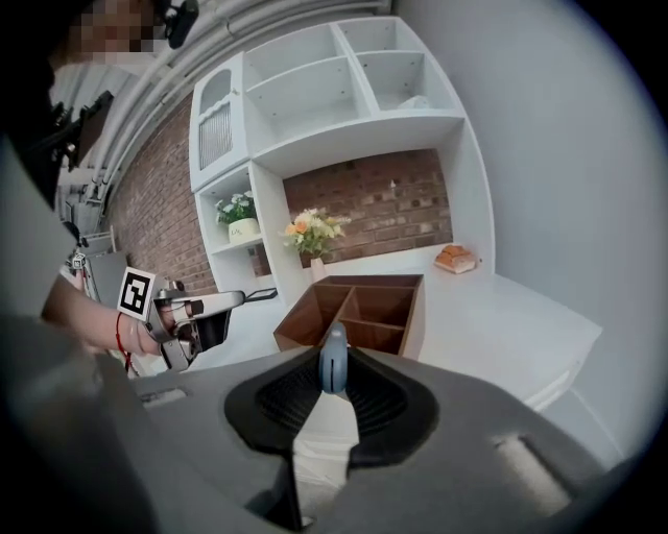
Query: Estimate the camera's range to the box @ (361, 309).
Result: 250mm
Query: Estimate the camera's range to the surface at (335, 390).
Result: 91mm
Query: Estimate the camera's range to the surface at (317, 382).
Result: 97mm
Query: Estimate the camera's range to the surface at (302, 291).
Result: 650mm
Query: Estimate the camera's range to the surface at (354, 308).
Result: 240mm
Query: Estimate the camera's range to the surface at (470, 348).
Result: 195mm
